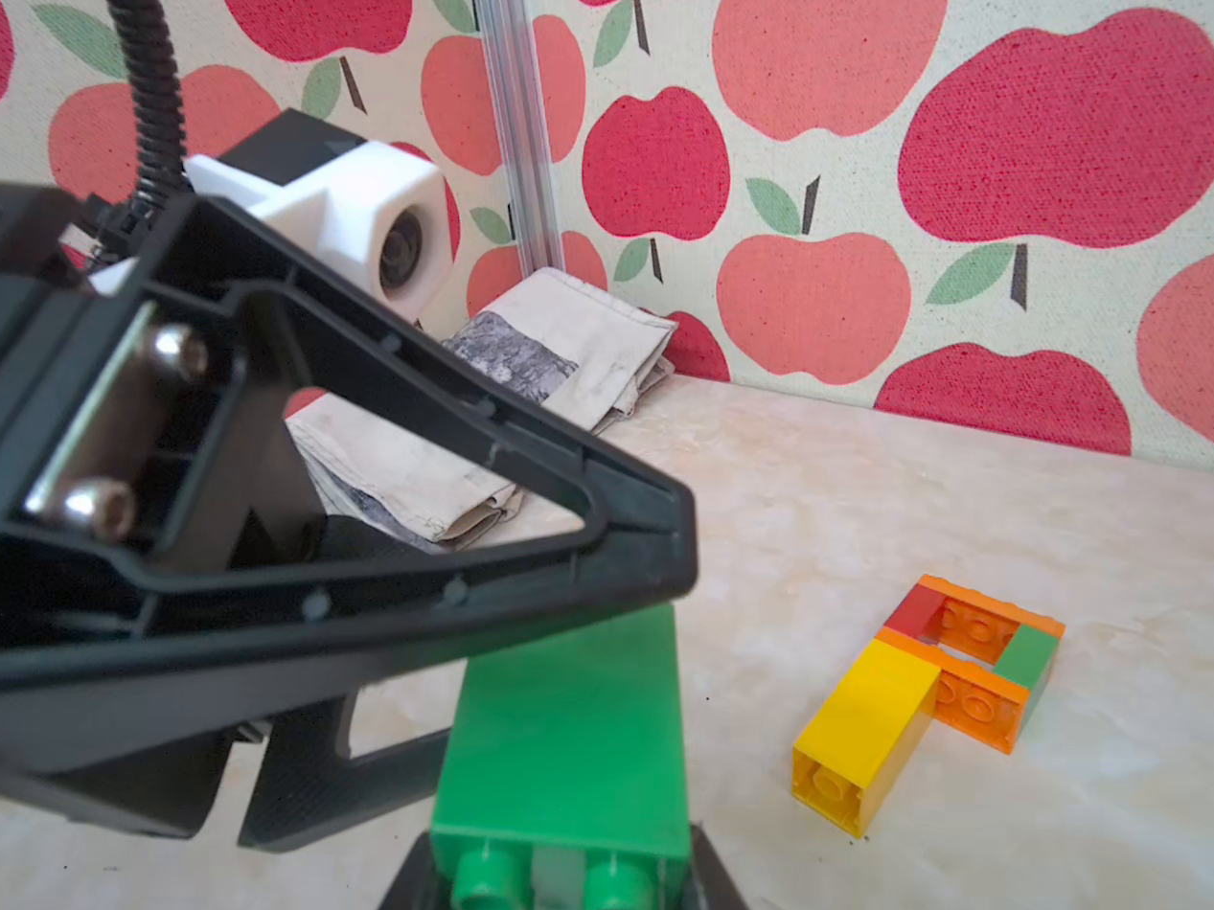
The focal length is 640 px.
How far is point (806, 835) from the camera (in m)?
0.281
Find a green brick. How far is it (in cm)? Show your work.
Position in the image: (530, 842)
Edge pixels: (434, 810), (686, 792)
Size in the image = √((686 − 434)² + (810 − 792)²) = 253 px
Physical size ≈ 3.3 cm
Distance from the camera = focal length × physical size ÷ size in the image = 640 × 3.3 ÷ 253 = 8.3 cm
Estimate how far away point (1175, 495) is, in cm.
42.2
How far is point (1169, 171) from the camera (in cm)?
40.4
